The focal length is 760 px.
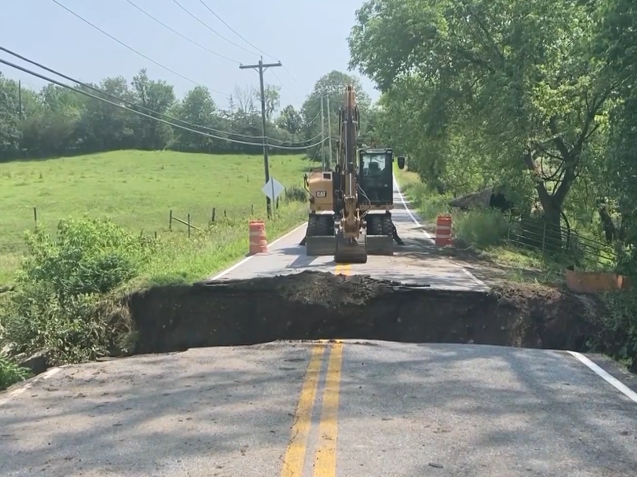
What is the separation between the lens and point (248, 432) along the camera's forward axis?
20.6 feet

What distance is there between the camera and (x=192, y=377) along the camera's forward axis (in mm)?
8669

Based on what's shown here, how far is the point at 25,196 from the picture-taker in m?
57.1

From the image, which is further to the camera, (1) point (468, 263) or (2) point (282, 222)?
(2) point (282, 222)

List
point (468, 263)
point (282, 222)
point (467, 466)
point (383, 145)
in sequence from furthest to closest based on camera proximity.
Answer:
point (383, 145), point (282, 222), point (468, 263), point (467, 466)

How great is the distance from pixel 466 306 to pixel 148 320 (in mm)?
5737

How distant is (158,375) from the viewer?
884 centimetres

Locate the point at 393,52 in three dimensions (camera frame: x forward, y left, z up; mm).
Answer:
(26724, -2668, 6585)

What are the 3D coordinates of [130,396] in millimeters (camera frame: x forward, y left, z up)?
(7774, 1935, -1632)

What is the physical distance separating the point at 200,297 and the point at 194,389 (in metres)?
5.91

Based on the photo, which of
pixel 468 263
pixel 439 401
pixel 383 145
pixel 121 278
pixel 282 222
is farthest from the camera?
pixel 383 145

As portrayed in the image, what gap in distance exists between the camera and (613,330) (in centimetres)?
1105

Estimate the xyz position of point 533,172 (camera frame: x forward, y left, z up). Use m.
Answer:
(24.06, -6.84, 2.10)

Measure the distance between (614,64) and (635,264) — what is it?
3.47m

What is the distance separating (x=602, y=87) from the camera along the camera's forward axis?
1642 cm

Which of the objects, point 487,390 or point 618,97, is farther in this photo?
point 618,97

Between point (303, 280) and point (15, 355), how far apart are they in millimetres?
4958

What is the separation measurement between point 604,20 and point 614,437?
758 centimetres

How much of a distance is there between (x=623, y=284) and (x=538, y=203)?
1615 cm

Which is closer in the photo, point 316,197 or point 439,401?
point 439,401

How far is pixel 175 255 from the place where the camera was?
2296 centimetres

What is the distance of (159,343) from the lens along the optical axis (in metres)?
13.6

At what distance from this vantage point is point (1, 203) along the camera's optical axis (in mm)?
52866
